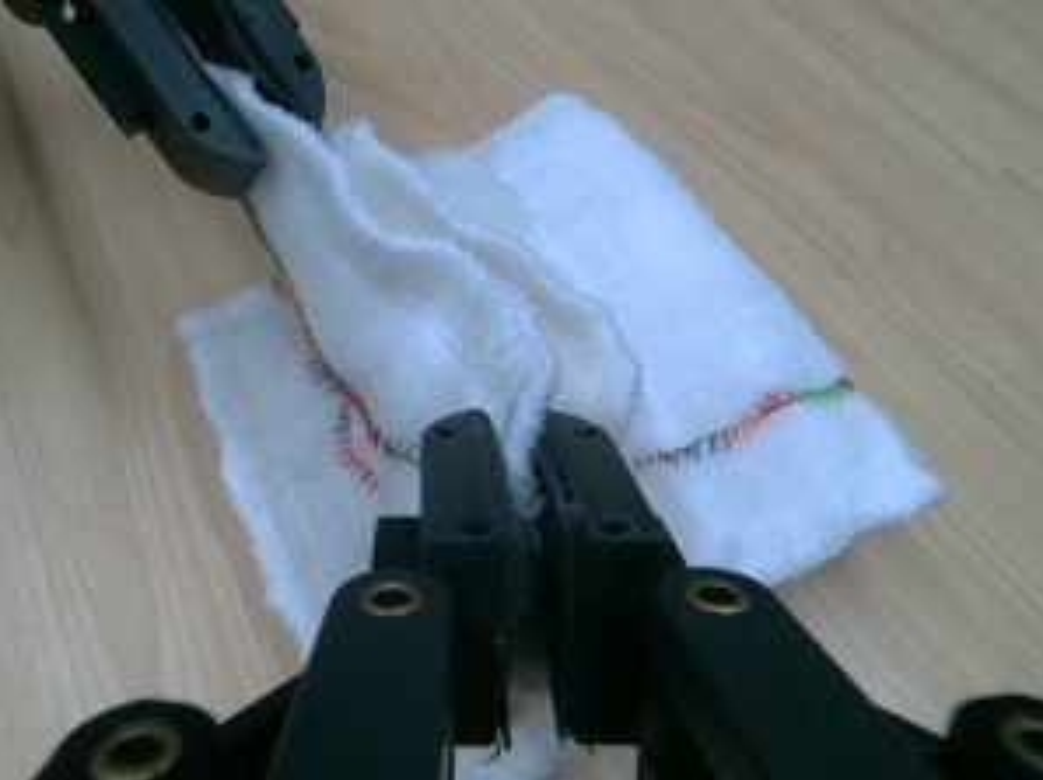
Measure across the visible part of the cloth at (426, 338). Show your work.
True size ≈ 14.1 cm
Edges: (196, 371), (778, 289)
Size in the image = √((778 - 196)² + (371 - 289)²) = 588 px
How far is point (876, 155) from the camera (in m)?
0.25
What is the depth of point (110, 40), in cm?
12.6
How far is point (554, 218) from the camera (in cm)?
17.3
